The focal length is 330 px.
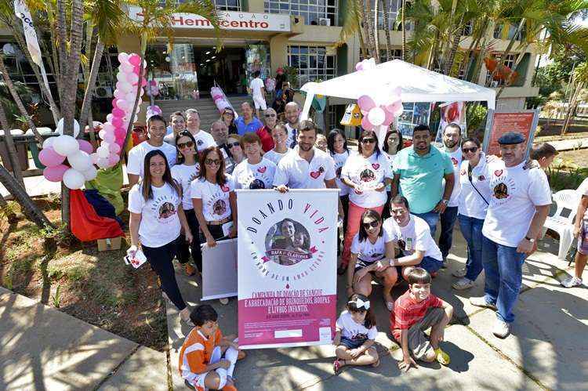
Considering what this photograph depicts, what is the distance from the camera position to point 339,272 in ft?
13.3

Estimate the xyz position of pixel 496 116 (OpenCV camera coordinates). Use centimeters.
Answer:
(308, -121, 505)

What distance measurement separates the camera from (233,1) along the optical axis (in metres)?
15.4

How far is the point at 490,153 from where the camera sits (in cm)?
535

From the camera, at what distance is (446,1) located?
330 inches

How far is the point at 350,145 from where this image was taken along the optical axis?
1393 cm

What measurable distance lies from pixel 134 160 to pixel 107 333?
5.79ft

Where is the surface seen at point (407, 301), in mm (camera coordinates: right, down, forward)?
(954, 892, 2795)

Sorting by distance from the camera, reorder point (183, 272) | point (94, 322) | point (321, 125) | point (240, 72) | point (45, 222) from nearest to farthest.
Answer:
point (94, 322)
point (183, 272)
point (45, 222)
point (321, 125)
point (240, 72)

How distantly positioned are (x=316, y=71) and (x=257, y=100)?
664 centimetres

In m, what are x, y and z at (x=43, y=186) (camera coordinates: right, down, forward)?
(-5.79, -0.20, 7.68)

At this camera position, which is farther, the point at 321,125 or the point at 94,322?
the point at 321,125

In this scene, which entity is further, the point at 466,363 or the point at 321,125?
the point at 321,125

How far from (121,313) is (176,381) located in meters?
1.22

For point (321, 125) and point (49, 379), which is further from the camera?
point (321, 125)

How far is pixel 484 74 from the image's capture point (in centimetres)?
2334

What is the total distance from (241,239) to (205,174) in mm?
798

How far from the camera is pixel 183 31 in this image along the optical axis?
13.1m

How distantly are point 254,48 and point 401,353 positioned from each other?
15.2 m

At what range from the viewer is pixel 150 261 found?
3062 millimetres

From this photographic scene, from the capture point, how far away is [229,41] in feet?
50.1

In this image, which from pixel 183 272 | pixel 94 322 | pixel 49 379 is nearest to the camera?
pixel 49 379

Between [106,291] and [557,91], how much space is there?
3782 cm
